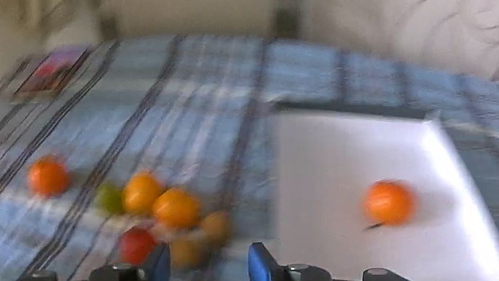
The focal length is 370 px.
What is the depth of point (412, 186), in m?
0.29
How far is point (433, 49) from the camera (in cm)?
54.7
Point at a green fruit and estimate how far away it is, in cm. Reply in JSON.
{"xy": [108, 200], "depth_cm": 28.9}
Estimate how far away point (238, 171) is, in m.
0.33
